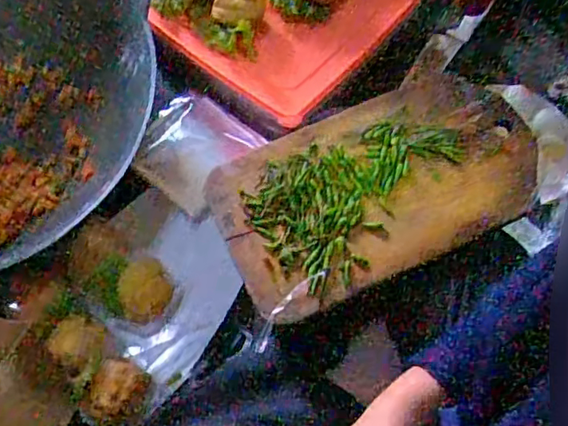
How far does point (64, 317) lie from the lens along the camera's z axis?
583mm

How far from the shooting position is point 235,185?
1.808 ft

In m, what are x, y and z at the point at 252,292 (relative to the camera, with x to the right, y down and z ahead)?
(-0.029, 0.072, 0.527)

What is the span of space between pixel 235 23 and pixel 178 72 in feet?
0.289

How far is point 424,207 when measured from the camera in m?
0.546

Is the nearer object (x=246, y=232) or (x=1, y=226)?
(x=246, y=232)

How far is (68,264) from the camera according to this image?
1.967ft

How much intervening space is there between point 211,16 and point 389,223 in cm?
33.1

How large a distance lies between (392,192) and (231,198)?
0.152 m

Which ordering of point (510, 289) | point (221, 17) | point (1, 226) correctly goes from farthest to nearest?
1. point (221, 17)
2. point (1, 226)
3. point (510, 289)

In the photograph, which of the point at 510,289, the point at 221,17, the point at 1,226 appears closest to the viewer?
the point at 510,289

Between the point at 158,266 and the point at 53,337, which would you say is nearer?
the point at 53,337

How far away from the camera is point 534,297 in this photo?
0.513 meters

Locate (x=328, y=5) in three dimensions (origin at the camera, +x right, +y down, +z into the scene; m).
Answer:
(0.054, -0.254, 0.710)

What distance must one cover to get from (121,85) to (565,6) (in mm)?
595

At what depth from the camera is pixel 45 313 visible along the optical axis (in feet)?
1.892

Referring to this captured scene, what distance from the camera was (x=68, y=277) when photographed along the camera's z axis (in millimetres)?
598

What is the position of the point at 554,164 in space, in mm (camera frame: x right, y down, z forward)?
(332, -59, 713)

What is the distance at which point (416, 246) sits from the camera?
1.748 feet

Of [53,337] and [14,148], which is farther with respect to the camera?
[14,148]

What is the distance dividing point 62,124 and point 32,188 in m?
0.087

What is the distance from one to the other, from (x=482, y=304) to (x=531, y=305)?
0.041 meters

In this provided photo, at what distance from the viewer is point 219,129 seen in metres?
0.712
